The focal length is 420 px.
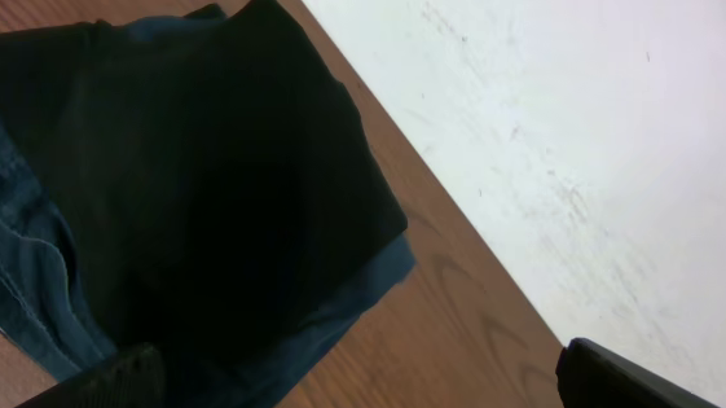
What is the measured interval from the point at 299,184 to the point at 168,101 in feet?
0.29

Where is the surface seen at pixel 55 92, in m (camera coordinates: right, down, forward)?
(-0.162, -0.059, 0.220)

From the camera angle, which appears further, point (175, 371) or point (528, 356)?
point (528, 356)

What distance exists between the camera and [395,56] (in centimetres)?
53.4

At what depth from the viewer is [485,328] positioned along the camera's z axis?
0.56 meters

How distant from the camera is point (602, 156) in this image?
47.5 centimetres

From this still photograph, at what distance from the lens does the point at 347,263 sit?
28.6cm

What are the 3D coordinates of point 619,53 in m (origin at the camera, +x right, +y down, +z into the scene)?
(0.254, -0.148, 0.416)

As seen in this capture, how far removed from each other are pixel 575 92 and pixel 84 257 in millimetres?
469

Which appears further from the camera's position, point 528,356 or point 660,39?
point 528,356

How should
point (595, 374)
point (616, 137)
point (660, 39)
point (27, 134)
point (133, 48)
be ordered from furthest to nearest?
1. point (616, 137)
2. point (660, 39)
3. point (133, 48)
4. point (27, 134)
5. point (595, 374)

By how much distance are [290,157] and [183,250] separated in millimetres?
86

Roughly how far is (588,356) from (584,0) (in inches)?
16.82

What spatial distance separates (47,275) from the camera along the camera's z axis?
22.7 cm

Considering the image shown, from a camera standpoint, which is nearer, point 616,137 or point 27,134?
point 27,134

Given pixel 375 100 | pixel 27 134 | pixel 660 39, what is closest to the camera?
pixel 27 134

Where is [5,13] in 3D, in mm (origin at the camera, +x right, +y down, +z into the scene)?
(-280, -149, 330)

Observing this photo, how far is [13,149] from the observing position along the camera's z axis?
215 mm

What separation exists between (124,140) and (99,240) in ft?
0.19

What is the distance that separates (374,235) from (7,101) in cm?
22.1

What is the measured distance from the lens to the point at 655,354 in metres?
0.58

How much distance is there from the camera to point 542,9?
42.7 centimetres

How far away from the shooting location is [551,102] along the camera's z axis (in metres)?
0.47
